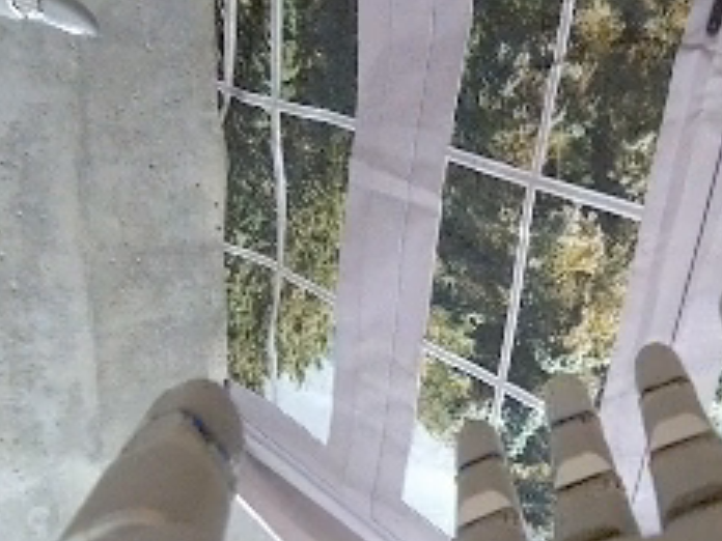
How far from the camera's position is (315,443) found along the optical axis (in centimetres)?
96.5

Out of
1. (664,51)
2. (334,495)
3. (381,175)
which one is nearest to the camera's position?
(664,51)

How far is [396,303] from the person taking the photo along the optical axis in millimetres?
816

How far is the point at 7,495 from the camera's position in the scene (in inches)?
39.36

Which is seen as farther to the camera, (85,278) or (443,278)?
(85,278)

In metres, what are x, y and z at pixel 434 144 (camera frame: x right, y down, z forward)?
(0.082, -0.119, 0.749)

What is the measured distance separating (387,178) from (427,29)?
0.496 feet

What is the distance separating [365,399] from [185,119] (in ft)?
1.432

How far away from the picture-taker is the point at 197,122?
1043 mm

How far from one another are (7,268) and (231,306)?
0.279 m

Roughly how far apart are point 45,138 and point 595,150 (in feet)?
2.198

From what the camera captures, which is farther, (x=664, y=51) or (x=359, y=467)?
(x=359, y=467)

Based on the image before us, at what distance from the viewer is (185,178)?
41.22 inches

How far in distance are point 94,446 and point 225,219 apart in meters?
0.350

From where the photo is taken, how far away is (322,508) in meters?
0.968

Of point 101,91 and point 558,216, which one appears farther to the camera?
point 101,91

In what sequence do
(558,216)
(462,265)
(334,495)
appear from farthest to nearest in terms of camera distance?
(334,495), (462,265), (558,216)

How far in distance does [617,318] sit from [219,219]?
2.157ft

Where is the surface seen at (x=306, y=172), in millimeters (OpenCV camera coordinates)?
(-59, -108, 916)

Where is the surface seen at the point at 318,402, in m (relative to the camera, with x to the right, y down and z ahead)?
(-0.051, 0.167, 0.950)

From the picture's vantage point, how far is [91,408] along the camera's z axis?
40.89 inches

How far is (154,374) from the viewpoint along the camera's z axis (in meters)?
1.078

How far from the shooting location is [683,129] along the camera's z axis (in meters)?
0.535
